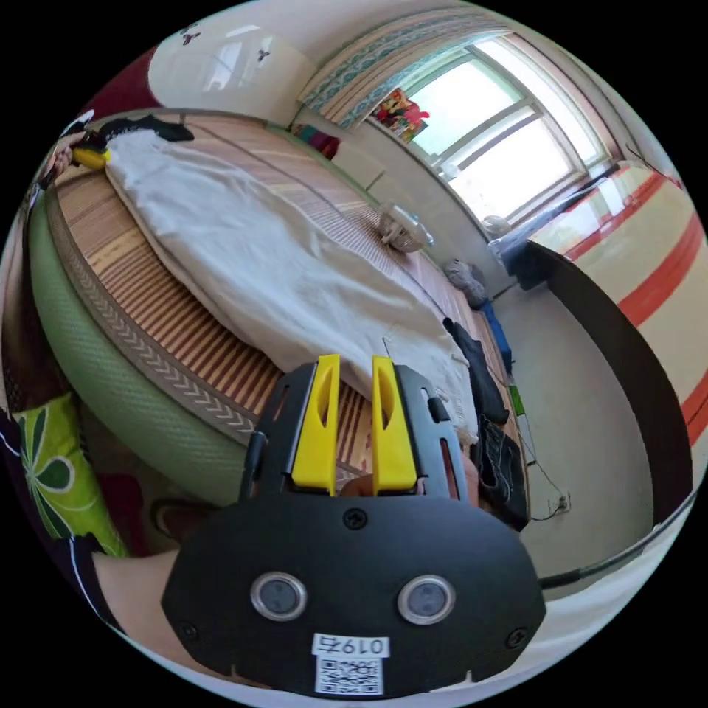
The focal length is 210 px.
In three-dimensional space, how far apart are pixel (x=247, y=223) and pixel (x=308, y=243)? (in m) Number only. 0.132
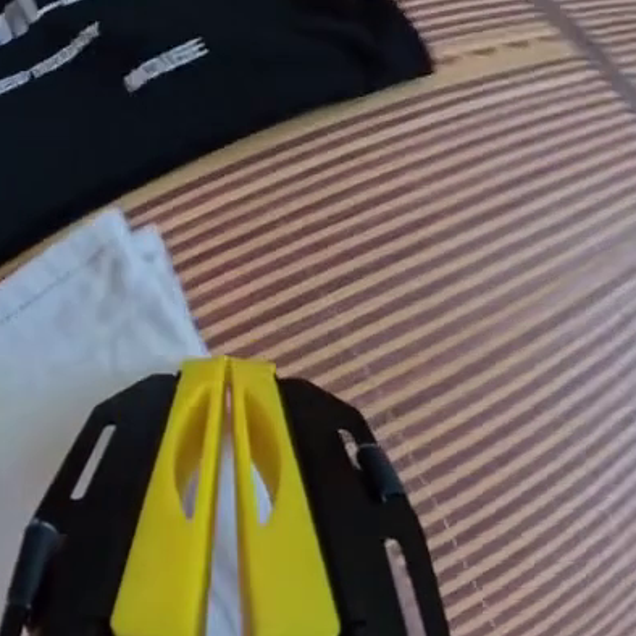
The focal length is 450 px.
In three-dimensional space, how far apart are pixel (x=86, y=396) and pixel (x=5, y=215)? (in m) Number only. 0.107
